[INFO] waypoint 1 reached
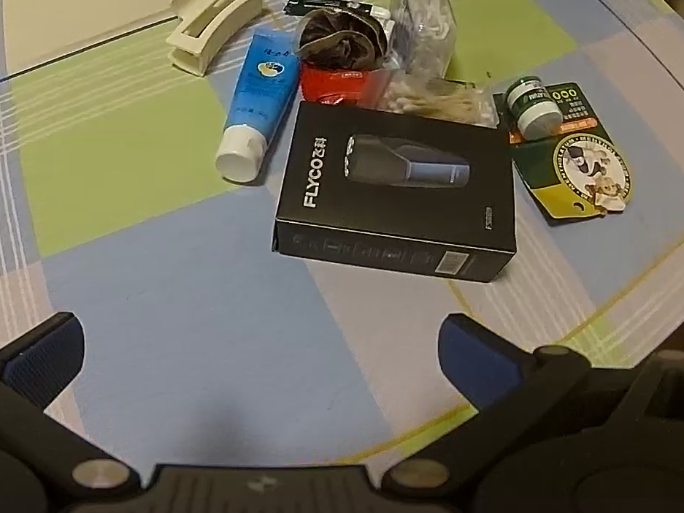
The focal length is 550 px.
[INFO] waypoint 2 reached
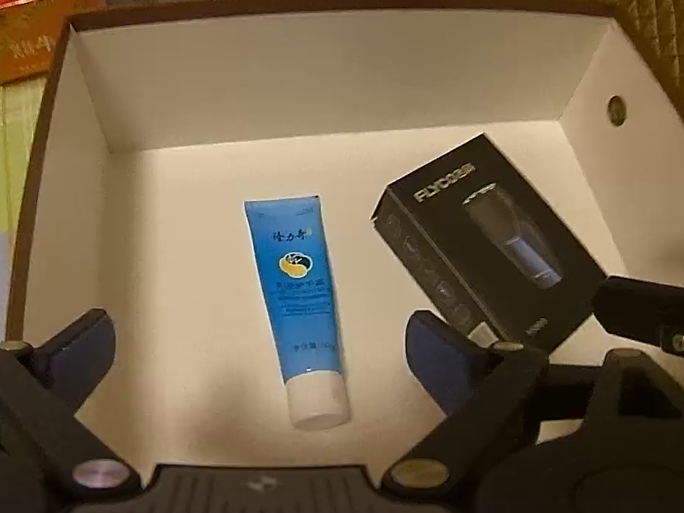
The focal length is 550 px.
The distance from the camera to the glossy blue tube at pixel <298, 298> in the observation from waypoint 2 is 28.0 centimeters.
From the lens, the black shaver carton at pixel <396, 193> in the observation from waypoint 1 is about 27.6 centimeters away.
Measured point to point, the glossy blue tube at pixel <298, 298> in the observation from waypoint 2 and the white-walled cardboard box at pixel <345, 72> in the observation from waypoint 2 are 13.5 centimeters apart.
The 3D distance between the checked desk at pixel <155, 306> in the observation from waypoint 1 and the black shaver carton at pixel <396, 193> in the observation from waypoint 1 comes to 14.5 centimeters.
